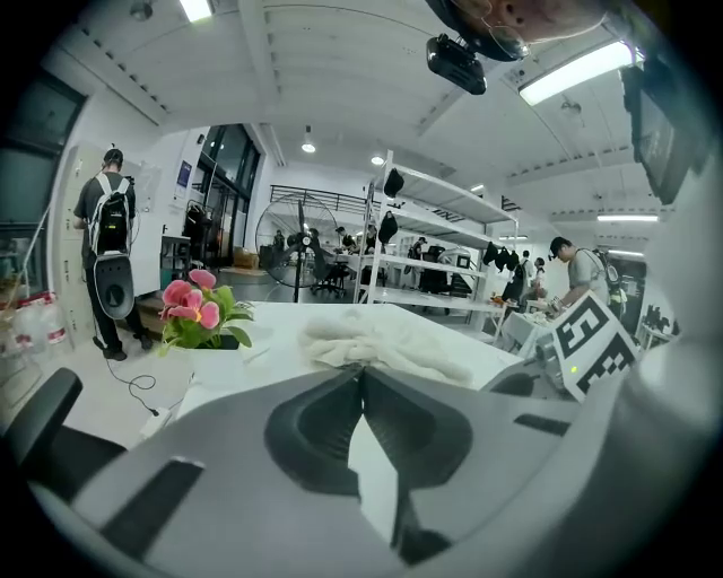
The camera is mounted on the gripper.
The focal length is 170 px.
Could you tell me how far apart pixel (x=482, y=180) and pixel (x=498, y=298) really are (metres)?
About 1.97 m
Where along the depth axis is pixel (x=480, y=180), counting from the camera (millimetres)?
About 2229 mm
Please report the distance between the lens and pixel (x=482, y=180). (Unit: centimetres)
About 223 cm
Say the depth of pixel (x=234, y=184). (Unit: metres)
About 3.89 m
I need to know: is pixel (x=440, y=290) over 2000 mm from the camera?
Yes
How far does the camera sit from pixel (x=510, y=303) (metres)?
About 2.00 m
